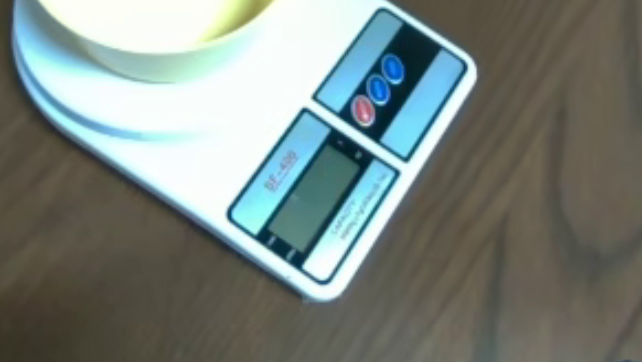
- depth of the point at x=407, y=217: 0.353 meters.
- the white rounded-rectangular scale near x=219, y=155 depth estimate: 0.331 meters.
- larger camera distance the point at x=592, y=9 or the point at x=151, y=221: The point at x=592, y=9.
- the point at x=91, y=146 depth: 0.330 meters.
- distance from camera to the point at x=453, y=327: 0.334 meters.
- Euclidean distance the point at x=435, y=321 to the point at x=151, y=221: 0.140 meters.
